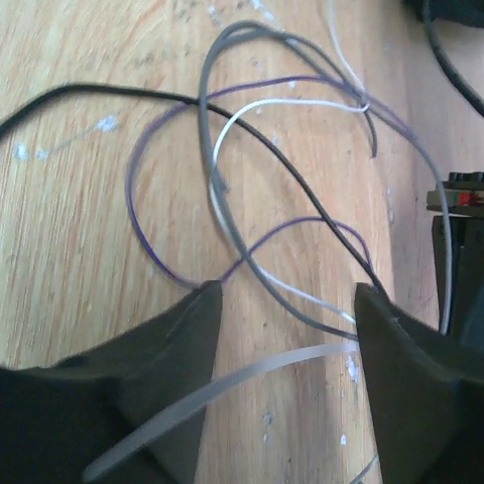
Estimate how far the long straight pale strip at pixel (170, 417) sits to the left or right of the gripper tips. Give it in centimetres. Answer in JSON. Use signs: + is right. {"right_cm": -2.3}
